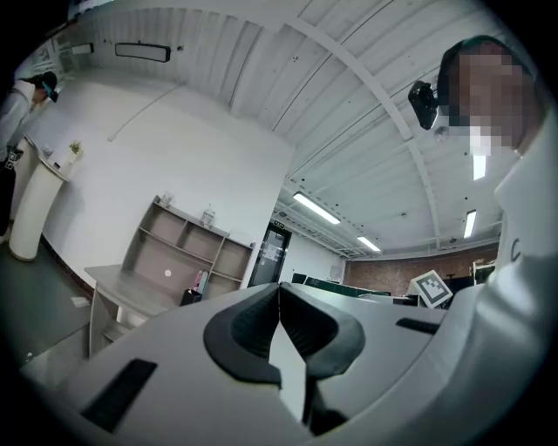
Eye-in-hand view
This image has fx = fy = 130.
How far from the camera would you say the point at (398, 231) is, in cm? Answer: 296.4 cm.
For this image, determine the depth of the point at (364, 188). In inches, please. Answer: 86.3 in.
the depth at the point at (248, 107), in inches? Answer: 57.6 in.
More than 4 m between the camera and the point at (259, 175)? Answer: No.
